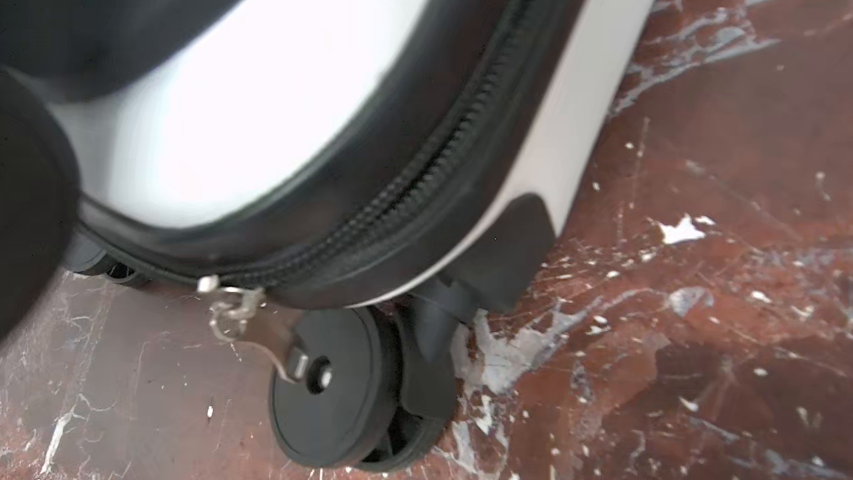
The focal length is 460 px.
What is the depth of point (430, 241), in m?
0.09
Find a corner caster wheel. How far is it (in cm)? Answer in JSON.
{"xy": [366, 411], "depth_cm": 14.2}
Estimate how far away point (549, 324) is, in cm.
17.0
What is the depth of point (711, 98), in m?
0.17
